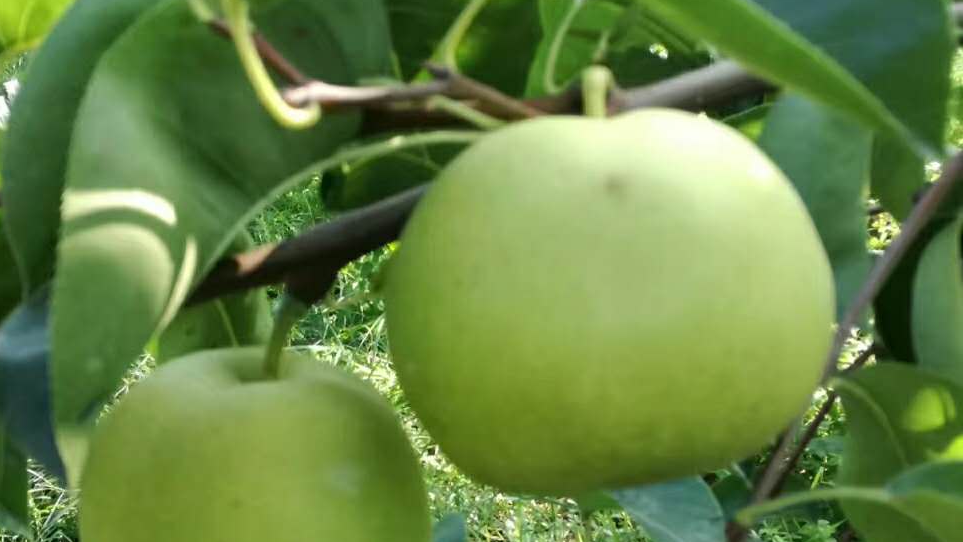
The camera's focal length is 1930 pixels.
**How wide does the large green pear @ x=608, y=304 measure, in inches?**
3.0 in

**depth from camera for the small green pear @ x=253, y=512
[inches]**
14.8 in

